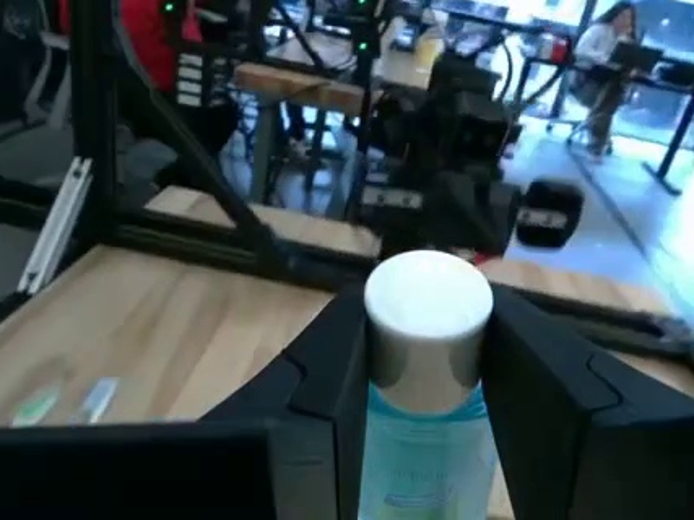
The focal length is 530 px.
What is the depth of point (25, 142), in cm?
265.9
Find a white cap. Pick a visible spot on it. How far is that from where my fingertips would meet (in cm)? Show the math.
Where the fingertips would meet: at (432, 312), depth ~ 10.9 cm
White cap: at (428, 291), depth ~ 9.3 cm
Ahead = object depth - fingertip depth = 9.3 - 10.9 = -1.6 cm
Right of the fingertips ~ -0.2 cm
Down from the fingertips ~ -0.6 cm
Total distance = sqrt(ahead**2 + right**2 + down**2) = sqrt((-1.6)**2 + (-0.2)**2 + (-0.6)**2) = 1.7 cm
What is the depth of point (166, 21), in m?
1.626
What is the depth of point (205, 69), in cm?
165.4
